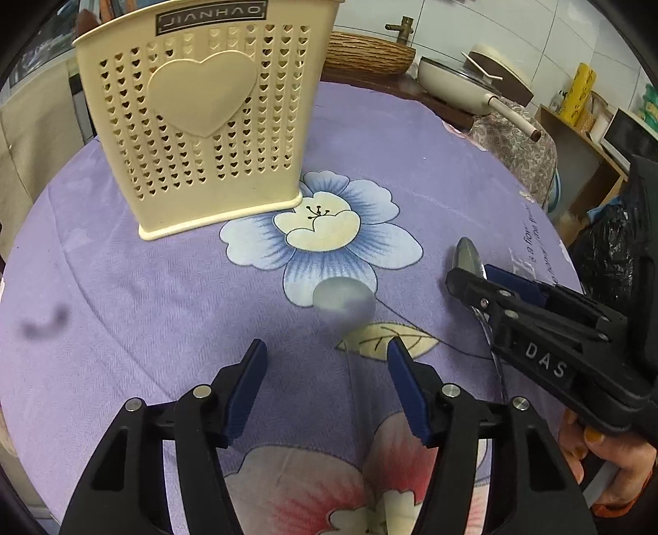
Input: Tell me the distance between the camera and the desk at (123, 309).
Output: 11.9 cm
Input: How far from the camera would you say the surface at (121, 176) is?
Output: 10.5 cm
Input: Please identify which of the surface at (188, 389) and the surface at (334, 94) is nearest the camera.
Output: the surface at (188, 389)
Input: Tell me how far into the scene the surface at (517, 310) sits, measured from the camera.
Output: 9.3 cm
